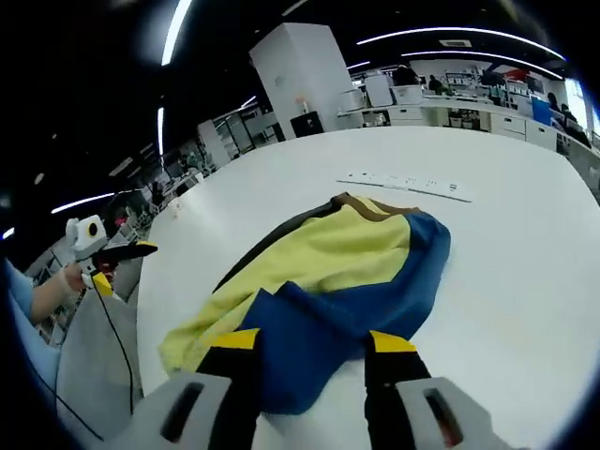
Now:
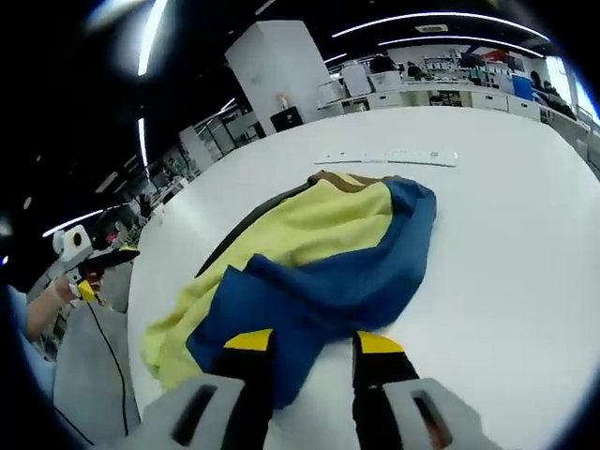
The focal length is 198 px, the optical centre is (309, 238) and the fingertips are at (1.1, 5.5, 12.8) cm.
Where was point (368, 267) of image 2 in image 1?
[385, 299]
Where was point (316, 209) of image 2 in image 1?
[340, 235]
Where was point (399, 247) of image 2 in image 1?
[414, 282]
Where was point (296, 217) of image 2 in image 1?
[320, 241]
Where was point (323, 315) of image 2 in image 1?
[344, 338]
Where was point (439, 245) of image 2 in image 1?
[450, 280]
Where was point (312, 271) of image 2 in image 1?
[336, 300]
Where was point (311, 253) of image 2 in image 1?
[336, 282]
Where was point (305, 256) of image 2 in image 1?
[330, 284]
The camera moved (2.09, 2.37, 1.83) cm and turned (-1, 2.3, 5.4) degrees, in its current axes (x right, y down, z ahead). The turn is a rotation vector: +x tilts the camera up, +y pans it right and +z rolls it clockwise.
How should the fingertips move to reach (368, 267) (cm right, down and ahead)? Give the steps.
In image 1: (385, 299)
Lens distortion: too large to triangulate
Depth ≈ 13.8 cm
Right of the camera ≈ 4.3 cm
Down from the camera ≈ 2.1 cm
Offset = (right, down, depth) - fingertips = (4.3, 2.1, 13.8) - (1.1, 5.5, 12.8) = (3.2, -3.4, 1.0) cm
If I closed now, would that point be between the fingertips? no
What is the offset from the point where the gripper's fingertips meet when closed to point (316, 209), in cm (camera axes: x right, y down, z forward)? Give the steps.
In image 1: (340, 235)
Lens distortion: small
Without the rotation = (340, 235) rotated by (1, -2.3, -5.4) degrees = (331, 229)
Shift in y = 229 - 209 = 20 px
Pixels from centre = 229 - 238 = -9 px
Depth = (focal length · move down - pixels from centre · move ahead) / shift = (198 · 2.37 - (-9) · 1.83) / 20 = (469.26 - (-16.47)) / 20 = 485.73 / 20 = 24.3 cm
Right of the camera = (x - centre x) · depth / focal length = (316 - 309) · 24.3 / 198 = 0.9 cm
Down from the camera = (y - centre y) · depth / focal length = (209 - 238) · 24.3 / 198 = -3.6 cm
Offset = (right, down, depth) - fingertips = (0.9, -3.6, 24.3) - (1.1, 5.5, 12.8) = (-0.2, -9.1, 11.5) cm
If I closed now, would that point be between the fingertips? no
